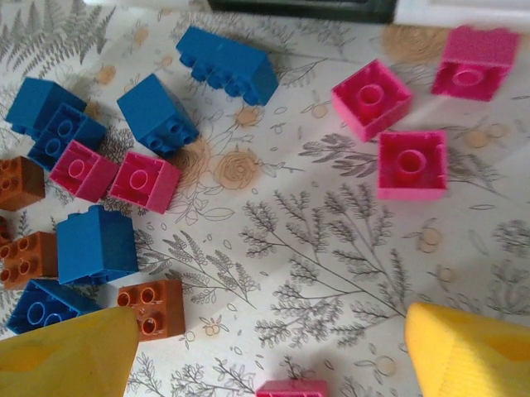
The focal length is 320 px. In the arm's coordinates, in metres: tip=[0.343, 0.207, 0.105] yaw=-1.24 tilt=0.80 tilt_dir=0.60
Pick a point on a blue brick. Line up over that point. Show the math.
Blue brick: pixel (238, 68)
Spot straight below the gripper: (315, 314)
Offset right in the picture ≈ -0.031 m
Offset up in the picture ≈ 0.141 m
Picture right, in the arm's axes = (cos(yaw), sin(yaw)) = (cos(-1.24), sin(-1.24)) = (0.325, -0.946)
Picture up, in the arm's axes = (-sin(yaw), cos(yaw)) = (0.946, 0.325)
Move = offset right × picture right + offset up × picture up = -0.031 × (0.325, -0.946) + 0.141 × (0.946, 0.325) = (0.123, 0.075) m
New position = tip + move = (0.343, 0.207) + (0.123, 0.075) = (0.466, 0.282) m
Length of the move = √(0.123² + 0.075²) = 0.144 m
Lined up before the move (within 0.02 m)? 0.144 ≥ 0.02, so no
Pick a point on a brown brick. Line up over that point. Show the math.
Brown brick: pixel (21, 175)
Spot straight below the gripper: (315, 314)
Offset right in the picture ≈ -0.207 m
Offset up in the picture ≈ 0.100 m
Picture right, in the arm's axes = (cos(yaw), sin(yaw)) = (cos(-1.24), sin(-1.24)) = (0.325, -0.946)
Picture up, in the arm's axes = (-sin(yaw), cos(yaw)) = (0.946, 0.325)
Move = offset right × picture right + offset up × picture up = -0.207 × (0.325, -0.946) + 0.100 × (0.946, 0.325) = (0.027, 0.228) m
New position = tip + move = (0.343, 0.207) + (0.027, 0.228) = (0.370, 0.435) m
Length of the move = √(0.027² + 0.228²) = 0.230 m
Lined up before the move (within 0.02 m)? 0.230 ≥ 0.02, so no
